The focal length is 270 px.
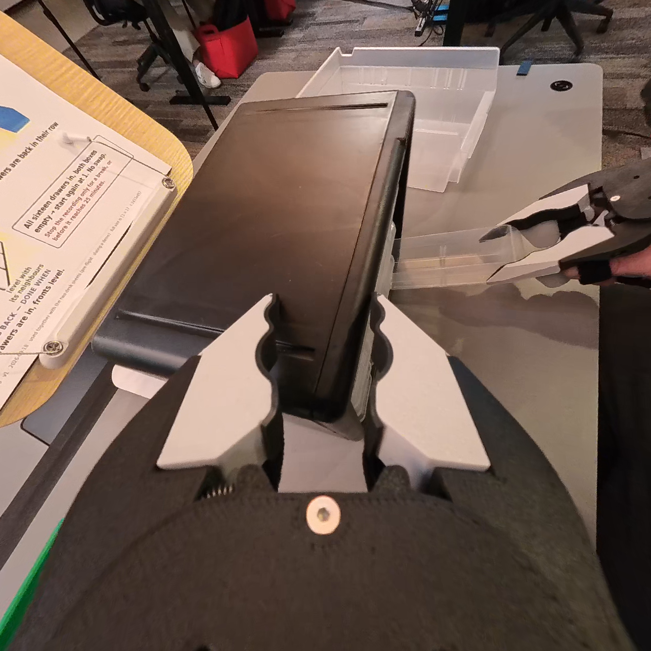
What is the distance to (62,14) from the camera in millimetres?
3368

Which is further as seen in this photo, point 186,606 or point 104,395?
point 104,395

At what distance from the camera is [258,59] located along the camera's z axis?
231.9 cm

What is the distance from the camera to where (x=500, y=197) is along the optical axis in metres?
0.42

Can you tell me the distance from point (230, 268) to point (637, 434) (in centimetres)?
41.5

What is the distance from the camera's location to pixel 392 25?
7.153 ft

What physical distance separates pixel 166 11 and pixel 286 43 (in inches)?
37.11

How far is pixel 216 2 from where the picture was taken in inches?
79.15

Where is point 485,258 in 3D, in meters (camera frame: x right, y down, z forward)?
(0.194, -0.081, 0.332)

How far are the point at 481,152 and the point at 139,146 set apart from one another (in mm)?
514

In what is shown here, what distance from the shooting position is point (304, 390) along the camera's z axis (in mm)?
130

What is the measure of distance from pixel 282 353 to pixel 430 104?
60.7 centimetres

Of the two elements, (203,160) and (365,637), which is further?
(203,160)

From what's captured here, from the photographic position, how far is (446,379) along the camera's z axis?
0.08 meters

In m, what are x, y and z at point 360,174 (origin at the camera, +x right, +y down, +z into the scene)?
(0.024, -0.102, 0.185)

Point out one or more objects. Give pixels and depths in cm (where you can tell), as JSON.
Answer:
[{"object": "printed sheet", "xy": [53, 193], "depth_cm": 24.7}, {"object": "red bag", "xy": [229, 45], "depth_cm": 205.1}, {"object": "big clear tray", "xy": [440, 116]}]

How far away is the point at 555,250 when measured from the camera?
25.9 cm

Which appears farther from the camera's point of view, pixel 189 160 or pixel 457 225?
pixel 457 225
